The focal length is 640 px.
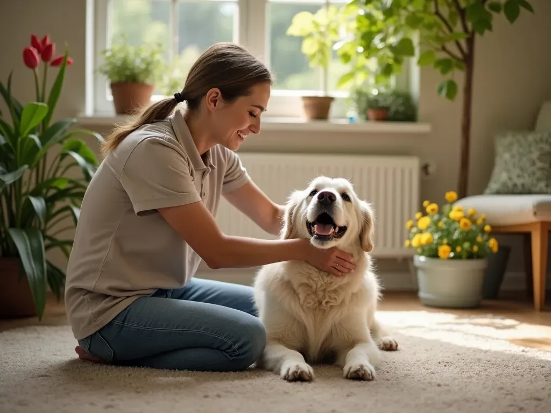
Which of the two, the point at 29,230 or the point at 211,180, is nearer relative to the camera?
the point at 211,180

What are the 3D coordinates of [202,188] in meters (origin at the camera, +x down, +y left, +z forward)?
(-0.06, 0.23, 2.06)

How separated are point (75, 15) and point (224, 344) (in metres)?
2.66

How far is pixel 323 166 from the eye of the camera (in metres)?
3.85

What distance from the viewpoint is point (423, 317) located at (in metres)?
3.02

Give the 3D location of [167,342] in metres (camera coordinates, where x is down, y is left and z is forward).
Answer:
(0.39, 0.31, 1.85)

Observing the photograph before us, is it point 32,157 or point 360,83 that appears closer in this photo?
point 32,157

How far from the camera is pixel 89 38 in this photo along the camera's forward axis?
3.88 meters

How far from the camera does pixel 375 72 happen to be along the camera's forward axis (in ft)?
13.0

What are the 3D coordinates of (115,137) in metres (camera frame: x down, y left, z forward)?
(-0.21, 0.47, 1.91)

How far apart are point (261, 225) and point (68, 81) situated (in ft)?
6.58

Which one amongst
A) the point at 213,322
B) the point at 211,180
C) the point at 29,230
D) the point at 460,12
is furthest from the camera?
the point at 460,12

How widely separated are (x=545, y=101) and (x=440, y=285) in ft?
4.98

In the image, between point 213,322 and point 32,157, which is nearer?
point 213,322

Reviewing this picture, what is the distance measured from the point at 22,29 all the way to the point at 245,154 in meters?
1.48

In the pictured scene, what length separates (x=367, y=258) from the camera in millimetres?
2062

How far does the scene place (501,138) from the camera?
3832mm

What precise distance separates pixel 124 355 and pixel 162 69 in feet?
7.66

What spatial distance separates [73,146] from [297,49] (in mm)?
1736

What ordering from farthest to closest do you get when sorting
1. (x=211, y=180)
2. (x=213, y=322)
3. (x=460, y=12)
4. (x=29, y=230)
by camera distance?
(x=460, y=12) → (x=29, y=230) → (x=211, y=180) → (x=213, y=322)

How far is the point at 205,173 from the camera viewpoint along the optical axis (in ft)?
6.73

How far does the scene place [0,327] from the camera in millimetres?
2643

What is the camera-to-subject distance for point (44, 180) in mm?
3098
